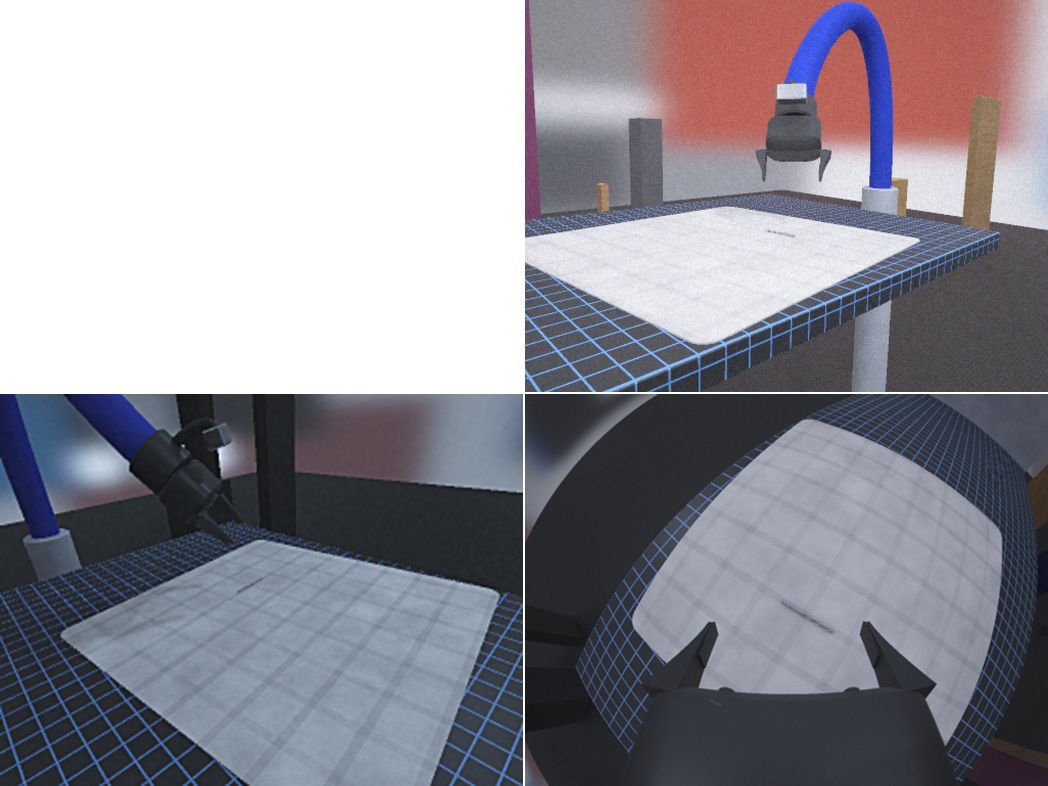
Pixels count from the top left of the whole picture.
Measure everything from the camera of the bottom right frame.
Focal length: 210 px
> How far is the spot at pixel (809,405) from me, looking through this camera, in cm?
141.8 cm
> Next: the spot at pixel (902,454) or the spot at pixel (812,648), which is closer to the camera?
The spot at pixel (812,648)
> Give me the depth of the spot at pixel (587,505). (Unit: cm)
128.7 cm
> Between the spot at pixel (779,467) and the spot at pixel (786,679), which is at greater depth?
The spot at pixel (779,467)
> At what distance from the camera does the spot at pixel (973,500) appear, in cm?
22.3 cm
